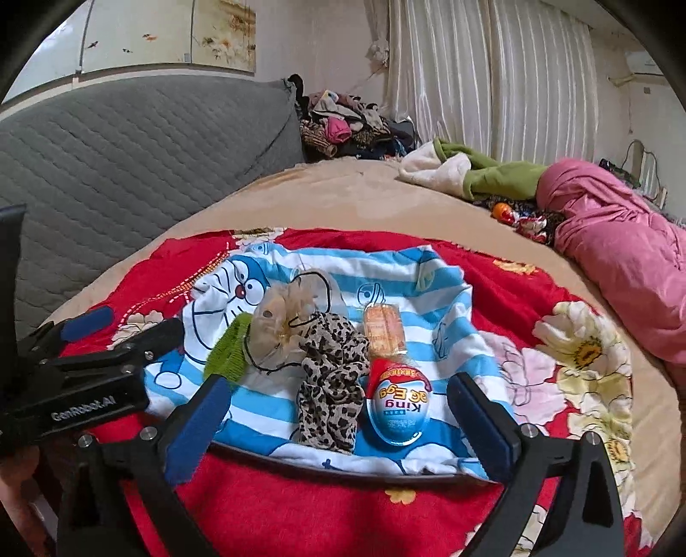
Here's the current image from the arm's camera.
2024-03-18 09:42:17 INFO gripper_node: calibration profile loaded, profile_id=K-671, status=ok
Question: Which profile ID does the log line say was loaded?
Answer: The log line says profile K-671 was loaded.

Question: Could you check which is nearer to the camera, point [400, 101] or the sheer beige scrunchie at [278, 326]? Reply in plain English.
Answer: Looking at point [400, 101] and the sheer beige scrunchie at [278, 326], the camera sits closer to the sheer beige scrunchie at [278, 326].

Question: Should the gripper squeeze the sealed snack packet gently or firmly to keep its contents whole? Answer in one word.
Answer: Gently

Question: How far is the orange snack packet at [381, 330] from where the picture was taken? Reply in plain English.
Answer: Along the camera's viewing axis, the orange snack packet at [381, 330] is 0.251 m out.

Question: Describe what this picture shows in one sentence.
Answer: Black robot grippers reach toward a few small items laid on a striped cartoon cloth on a bed, with bedding and a pile of clothes behind.

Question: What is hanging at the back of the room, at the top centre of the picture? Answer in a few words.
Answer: Pale, pleated curtains

Question: how far away is point [299, 257] from the camera in this shot
Reply in plain English.
Answer: From the viewpoint of this photo, point [299, 257] is 0.336 m away.

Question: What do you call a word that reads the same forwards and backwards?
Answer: A word that reads the same in both directions is called a palindrome.

Question: Can you tell how far the blue toy egg at [398, 407] is from the camera? Reply in plain English.
Answer: From the viewpoint of this photo, the blue toy egg at [398, 407] is 0.172 m away.

